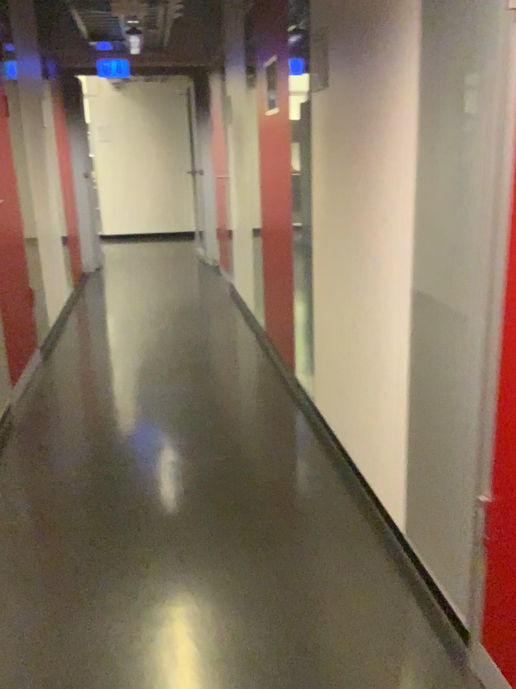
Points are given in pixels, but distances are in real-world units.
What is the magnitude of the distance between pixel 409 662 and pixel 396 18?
1.72 metres

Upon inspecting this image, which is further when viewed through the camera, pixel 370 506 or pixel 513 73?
pixel 370 506

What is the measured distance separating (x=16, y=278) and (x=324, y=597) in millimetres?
2720

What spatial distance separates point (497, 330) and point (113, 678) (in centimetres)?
127

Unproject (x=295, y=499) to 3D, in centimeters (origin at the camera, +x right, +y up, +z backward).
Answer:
(14, -59, -261)

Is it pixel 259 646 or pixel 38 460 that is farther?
pixel 38 460

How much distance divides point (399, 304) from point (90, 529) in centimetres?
133

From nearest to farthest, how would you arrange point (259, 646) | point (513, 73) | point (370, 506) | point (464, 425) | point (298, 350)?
point (513, 73) → point (464, 425) → point (259, 646) → point (370, 506) → point (298, 350)

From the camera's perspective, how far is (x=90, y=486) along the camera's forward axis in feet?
9.12

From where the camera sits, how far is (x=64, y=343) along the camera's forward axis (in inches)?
196

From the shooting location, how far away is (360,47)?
226 centimetres

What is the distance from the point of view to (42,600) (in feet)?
6.82

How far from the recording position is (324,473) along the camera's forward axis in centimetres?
283

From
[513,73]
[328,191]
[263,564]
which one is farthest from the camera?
[328,191]

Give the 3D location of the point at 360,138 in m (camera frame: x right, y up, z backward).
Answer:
(0.34, 0.69, -2.35)

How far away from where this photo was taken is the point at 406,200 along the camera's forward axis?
1.96 metres

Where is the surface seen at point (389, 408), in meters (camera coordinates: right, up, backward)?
(0.43, -0.21, -2.25)

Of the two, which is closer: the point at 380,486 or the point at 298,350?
the point at 380,486

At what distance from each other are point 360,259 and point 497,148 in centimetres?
106

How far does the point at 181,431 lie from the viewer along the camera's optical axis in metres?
3.32

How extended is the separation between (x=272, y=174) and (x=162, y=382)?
1.39 m

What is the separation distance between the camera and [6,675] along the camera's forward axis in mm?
1780

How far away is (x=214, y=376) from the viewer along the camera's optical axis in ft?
13.6
